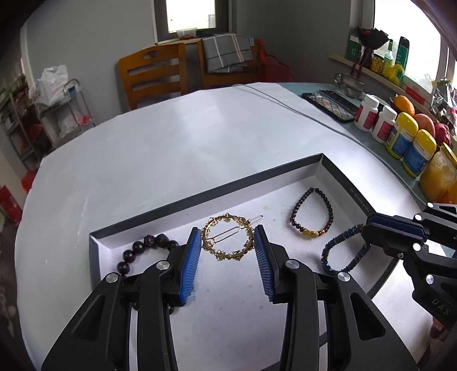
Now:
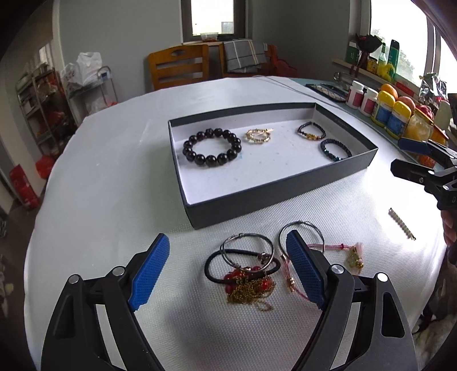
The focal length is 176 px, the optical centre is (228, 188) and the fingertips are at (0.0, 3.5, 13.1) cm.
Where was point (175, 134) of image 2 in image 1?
[106, 241]
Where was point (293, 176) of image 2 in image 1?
out of view
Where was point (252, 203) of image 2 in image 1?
out of view
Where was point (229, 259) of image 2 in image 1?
out of view
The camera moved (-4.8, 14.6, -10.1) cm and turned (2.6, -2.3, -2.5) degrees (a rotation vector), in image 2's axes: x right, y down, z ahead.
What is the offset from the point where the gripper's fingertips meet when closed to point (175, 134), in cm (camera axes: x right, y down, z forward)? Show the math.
Same point in image 1: (106, 241)
Lens distortion: too large to triangulate
Estimated depth: about 25.7 cm
Right of the camera: about -8.2 cm
Down from the camera: about -8.5 cm
From the fingertips = (right, down, depth) - fingertips = (-8.2, -8.5, 25.7) - (0.0, 3.5, 13.1) = (-8.2, -12.0, 12.6) cm
Between the fingers? no
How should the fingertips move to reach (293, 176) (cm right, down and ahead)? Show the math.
Same point in image 1: out of view, so can't triangulate
Estimated depth: about 15.6 cm
Right of the camera: about 6.0 cm
Down from the camera: about -1.1 cm
From the fingertips = (right, down, depth) - fingertips = (6.0, -1.1, 15.6) - (0.0, 3.5, 13.1) = (6.0, -4.6, 2.5) cm
Between the fingers? no
